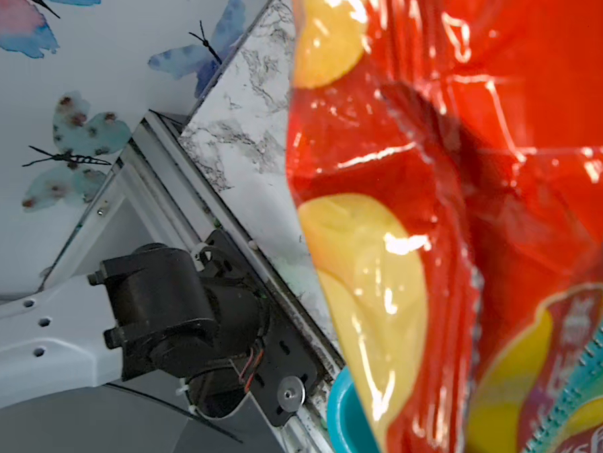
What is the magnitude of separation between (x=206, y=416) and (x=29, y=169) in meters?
0.344

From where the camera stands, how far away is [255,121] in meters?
0.548

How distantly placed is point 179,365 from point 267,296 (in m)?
0.115

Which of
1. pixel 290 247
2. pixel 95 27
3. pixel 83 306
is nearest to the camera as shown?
pixel 83 306

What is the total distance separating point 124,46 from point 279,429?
1.447ft

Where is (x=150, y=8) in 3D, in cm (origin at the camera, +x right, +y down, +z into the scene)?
(-16.6, -23.9, 58.0)

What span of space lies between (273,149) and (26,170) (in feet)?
0.970

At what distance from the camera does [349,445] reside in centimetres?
30.3

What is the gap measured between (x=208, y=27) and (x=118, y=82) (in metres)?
0.124

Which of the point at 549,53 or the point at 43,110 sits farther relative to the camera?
the point at 43,110

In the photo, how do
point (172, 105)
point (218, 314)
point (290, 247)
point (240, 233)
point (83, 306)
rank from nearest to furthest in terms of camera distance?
point (83, 306), point (218, 314), point (290, 247), point (240, 233), point (172, 105)

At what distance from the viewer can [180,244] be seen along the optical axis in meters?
0.577

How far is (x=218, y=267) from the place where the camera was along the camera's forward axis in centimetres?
51.5

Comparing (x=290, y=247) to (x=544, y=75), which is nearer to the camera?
(x=544, y=75)

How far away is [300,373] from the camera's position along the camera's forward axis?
44.3cm

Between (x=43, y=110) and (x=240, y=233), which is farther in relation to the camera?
(x=43, y=110)

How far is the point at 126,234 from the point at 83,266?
0.270 feet

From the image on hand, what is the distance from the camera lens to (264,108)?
21.34 inches

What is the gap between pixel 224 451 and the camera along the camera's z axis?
49.4cm

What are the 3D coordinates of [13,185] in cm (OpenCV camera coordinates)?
(-31.7, -4.7, 62.9)

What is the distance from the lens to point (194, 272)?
1.362 ft

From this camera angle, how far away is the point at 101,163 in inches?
26.34

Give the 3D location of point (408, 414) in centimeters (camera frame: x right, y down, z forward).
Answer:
(1.6, 2.5, 6.5)
